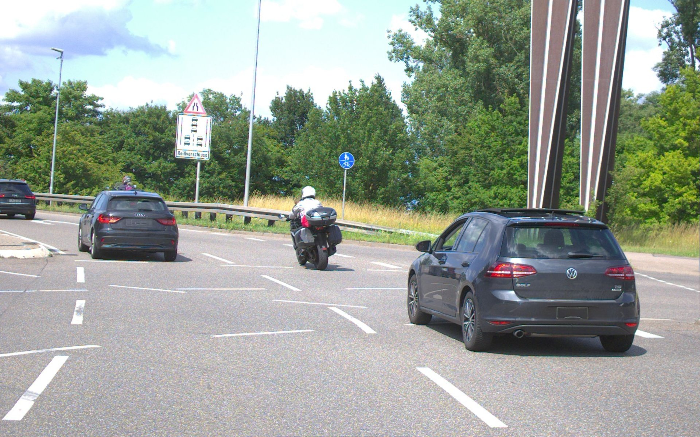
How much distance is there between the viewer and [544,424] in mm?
8692

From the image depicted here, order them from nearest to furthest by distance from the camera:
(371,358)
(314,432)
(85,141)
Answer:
(314,432) < (371,358) < (85,141)

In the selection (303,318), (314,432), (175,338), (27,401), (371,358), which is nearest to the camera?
(314,432)

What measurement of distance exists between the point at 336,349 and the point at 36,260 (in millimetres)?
12485

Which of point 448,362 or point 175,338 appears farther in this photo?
point 175,338

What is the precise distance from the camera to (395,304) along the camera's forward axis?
18.3 meters

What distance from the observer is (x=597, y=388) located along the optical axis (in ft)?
35.0

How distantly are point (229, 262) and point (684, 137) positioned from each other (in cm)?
5541

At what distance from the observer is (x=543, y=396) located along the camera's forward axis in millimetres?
10169

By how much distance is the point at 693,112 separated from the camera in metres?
74.6

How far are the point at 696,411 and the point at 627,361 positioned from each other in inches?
125

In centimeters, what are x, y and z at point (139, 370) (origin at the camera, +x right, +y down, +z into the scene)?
(-180, 134, 1080)

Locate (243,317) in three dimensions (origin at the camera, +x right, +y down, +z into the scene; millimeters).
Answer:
(-1296, 1283, 15542)

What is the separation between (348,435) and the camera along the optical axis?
816 centimetres

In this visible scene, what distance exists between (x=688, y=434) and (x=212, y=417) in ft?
10.8

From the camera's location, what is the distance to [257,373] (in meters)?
11.0

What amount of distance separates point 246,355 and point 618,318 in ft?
11.8

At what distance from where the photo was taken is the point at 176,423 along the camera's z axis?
8.42 meters

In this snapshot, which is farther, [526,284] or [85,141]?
[85,141]

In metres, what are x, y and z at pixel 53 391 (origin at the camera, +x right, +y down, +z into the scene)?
(-2.26, 1.36, 9.60)

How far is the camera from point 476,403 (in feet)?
31.4

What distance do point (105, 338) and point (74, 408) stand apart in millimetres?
4195

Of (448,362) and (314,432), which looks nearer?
(314,432)
